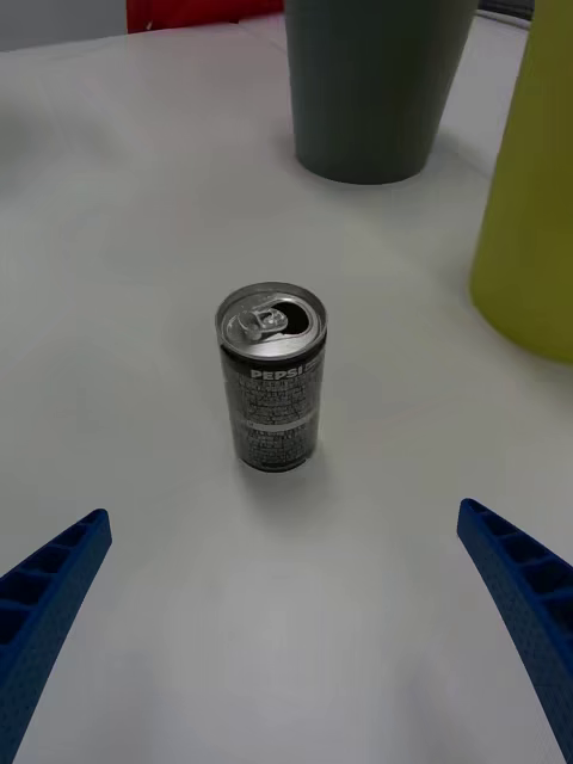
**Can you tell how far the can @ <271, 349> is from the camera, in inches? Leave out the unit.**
8.1

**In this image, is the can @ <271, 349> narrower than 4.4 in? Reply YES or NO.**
YES

